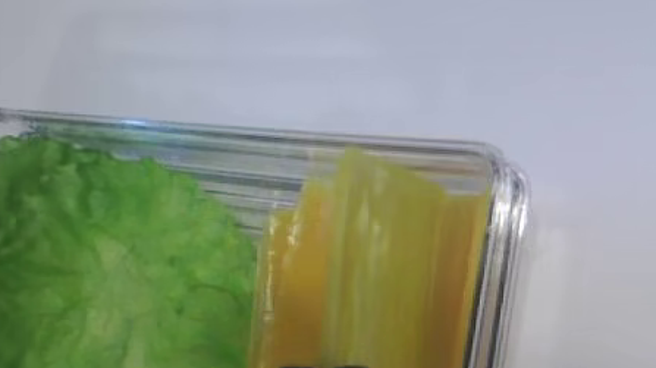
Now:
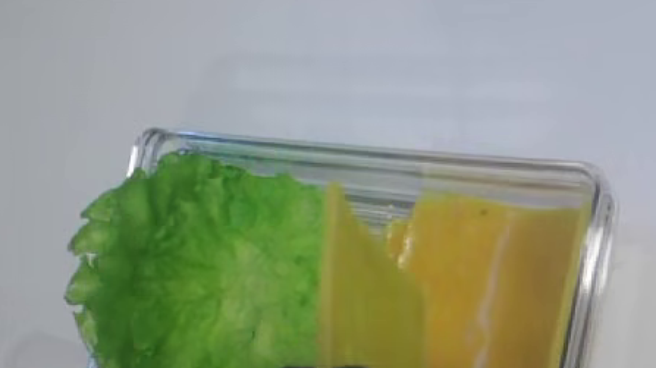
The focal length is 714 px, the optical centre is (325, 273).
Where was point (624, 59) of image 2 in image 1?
[539, 5]
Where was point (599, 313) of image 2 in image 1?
[515, 305]
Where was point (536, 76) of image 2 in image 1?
[439, 29]
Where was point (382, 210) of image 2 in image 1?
[265, 198]
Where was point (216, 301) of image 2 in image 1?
[80, 312]
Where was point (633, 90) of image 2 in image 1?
[550, 42]
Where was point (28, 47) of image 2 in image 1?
out of view
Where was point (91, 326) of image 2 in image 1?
out of view
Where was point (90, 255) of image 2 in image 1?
out of view
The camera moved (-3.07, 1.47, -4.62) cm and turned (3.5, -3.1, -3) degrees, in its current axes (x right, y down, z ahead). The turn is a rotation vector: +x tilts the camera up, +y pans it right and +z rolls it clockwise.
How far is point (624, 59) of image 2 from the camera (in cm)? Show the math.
Same point in image 1: (539, 5)
Lens distortion: small
Corrected for the turn = (539, 5) rotated by (-3.5, 3.1, 3) degrees = (590, 62)
Parallax in x = 590 − 624 = -34 px
Pixels from centre = 590 − 325 = 265 px
Depth = (focal length × move right − pixels from centre × move ahead) ÷ parallax = (714 × (-3.07) − 265 × (-4.62)) ÷ (-34) = (-2191.98 − (-1224.3)) ÷ (-34) = -967.68 ÷ (-34) = 28.5 cm
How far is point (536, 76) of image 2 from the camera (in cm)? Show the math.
Same point in image 1: (439, 29)
Lens distortion: small
Corrected for the turn = (439, 29) rotated by (-3.5, 3.1, 3) degrees = (488, 82)
Parallax in x = 488 − 536 = -48 px
Pixels from centre = 488 − 325 = 163 px
Depth = (focal length × move right − pixels from centre × move ahead) ÷ parallax = (714 × (-3.07) − 163 × (-4.62)) ÷ (-48) = (-2191.98 − (-753.06)) ÷ (-48) = -1438.92 ÷ (-48) = 30.0 cm
